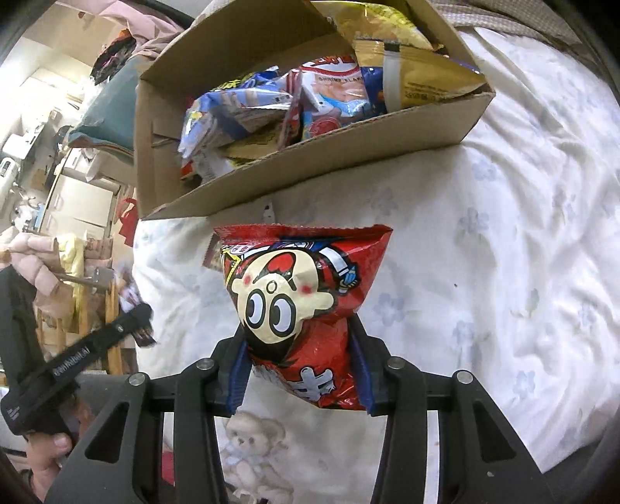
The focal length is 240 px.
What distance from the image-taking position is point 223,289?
0.765 ft

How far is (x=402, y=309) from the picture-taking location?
0.500 feet

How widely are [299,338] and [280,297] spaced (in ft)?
0.05

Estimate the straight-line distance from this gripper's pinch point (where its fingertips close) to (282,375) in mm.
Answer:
43

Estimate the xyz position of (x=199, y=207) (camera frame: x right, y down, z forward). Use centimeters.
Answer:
(-9.3, -4.7, 20.3)

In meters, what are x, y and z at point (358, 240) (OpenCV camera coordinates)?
(0.022, -0.007, 0.087)

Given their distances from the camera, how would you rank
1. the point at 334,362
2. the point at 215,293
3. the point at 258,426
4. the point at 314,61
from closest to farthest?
the point at 334,362 < the point at 314,61 < the point at 258,426 < the point at 215,293

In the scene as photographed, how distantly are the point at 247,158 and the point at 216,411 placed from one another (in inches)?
7.33

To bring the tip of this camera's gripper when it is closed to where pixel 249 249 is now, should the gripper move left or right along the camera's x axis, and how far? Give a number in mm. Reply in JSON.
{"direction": "left", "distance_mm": 23}

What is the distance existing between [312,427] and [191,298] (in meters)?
0.19

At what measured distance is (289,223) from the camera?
0.21m

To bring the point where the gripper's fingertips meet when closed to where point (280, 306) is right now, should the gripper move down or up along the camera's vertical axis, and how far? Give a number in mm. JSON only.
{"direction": "up", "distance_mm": 19}

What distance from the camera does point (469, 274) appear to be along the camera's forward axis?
0.13 m

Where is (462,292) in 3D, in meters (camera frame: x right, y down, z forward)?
(0.108, 0.023, 0.133)

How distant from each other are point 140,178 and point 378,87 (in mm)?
213

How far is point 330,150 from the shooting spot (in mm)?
137

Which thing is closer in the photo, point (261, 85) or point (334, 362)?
point (334, 362)

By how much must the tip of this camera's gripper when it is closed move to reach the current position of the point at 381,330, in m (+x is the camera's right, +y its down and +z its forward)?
(0.055, 0.014, 0.027)

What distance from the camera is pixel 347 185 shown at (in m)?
0.19

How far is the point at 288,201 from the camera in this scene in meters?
0.22

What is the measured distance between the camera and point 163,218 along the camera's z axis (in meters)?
0.20

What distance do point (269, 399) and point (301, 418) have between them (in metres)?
0.03

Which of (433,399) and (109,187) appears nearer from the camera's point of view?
(433,399)

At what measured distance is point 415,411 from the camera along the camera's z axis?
52 mm

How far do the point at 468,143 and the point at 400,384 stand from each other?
19.2cm

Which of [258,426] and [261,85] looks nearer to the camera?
[261,85]

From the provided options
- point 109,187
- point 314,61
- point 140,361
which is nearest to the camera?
point 314,61
